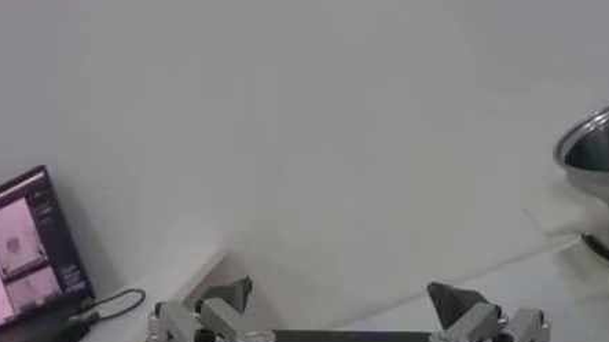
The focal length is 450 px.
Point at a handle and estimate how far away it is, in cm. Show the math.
Location: (564, 212)
Edge pixels: (525, 210), (603, 202)
Apparent span = √((603 - 525)² + (210 - 202)²) = 78 px
Actual span ≈ 6.0 cm
Depth = focal length × actual span / apparent span = 450 × 6.0 / 78 = 34.6 cm
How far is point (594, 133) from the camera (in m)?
0.425
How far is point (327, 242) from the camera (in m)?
0.741
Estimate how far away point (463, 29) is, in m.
0.643
